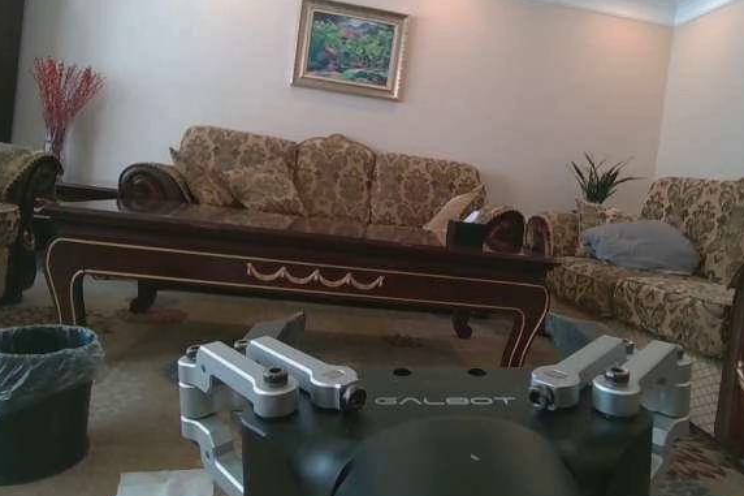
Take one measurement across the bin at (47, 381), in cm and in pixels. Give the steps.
Real size ≈ 33.7 cm
Opposite edges: (47, 324), (47, 475)
Size in pixels = 475 - 324 = 151 px
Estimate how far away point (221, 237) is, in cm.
166.2
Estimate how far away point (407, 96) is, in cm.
390.4
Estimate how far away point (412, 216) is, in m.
3.54
